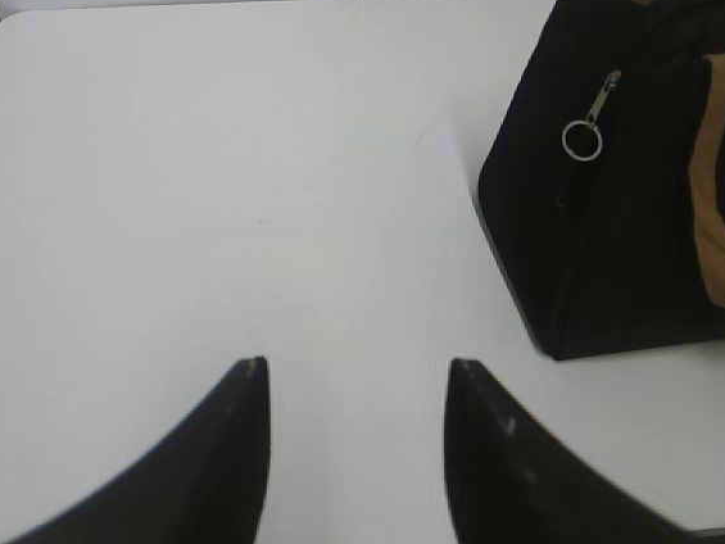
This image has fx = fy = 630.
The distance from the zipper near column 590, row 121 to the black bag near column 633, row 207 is 2 inches.
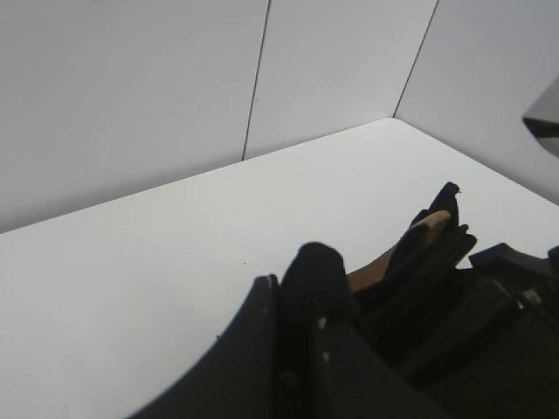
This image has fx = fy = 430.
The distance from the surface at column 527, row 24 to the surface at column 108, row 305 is 27 inches.
